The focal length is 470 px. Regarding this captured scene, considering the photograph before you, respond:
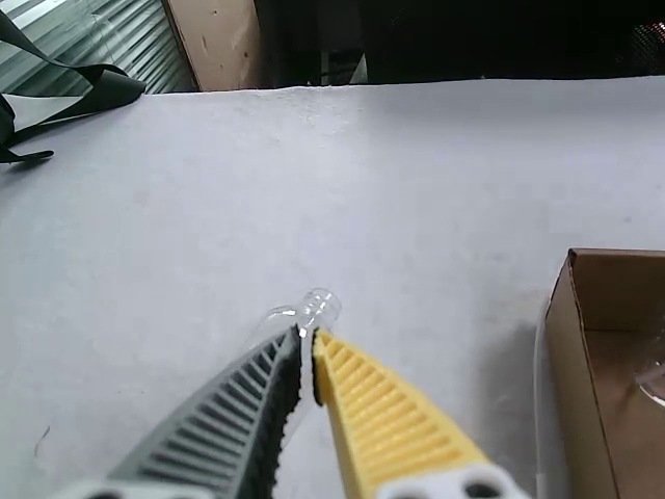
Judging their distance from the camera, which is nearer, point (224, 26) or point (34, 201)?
point (34, 201)

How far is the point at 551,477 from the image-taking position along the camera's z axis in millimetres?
216

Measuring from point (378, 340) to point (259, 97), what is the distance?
1.115 ft

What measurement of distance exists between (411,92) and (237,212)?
0.236 m

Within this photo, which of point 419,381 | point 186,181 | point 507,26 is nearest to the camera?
point 419,381

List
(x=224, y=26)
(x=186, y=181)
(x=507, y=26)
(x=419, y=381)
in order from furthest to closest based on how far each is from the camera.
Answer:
1. (x=224, y=26)
2. (x=507, y=26)
3. (x=186, y=181)
4. (x=419, y=381)

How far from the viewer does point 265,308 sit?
302mm

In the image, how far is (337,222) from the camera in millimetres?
353

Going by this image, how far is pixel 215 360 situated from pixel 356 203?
0.532 feet

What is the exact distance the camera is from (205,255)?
34.3 centimetres

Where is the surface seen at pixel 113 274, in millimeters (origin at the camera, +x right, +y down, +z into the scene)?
(-157, 16, 337)

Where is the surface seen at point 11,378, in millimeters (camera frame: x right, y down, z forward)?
(-193, 76, 283)

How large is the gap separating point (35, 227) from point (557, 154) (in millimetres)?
435

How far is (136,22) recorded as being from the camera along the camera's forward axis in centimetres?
102.0

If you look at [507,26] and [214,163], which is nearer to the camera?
[214,163]

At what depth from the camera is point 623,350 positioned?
10.10 inches

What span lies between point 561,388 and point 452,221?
0.476ft

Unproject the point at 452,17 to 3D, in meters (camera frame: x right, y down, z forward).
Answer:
(0.139, -0.272, 0.545)

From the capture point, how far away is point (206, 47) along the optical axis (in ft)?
3.740

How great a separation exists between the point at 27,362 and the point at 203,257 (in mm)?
125

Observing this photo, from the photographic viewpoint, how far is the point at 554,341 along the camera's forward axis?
0.248 metres

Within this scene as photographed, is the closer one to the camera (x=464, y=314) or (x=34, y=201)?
(x=464, y=314)

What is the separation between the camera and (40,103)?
556 millimetres
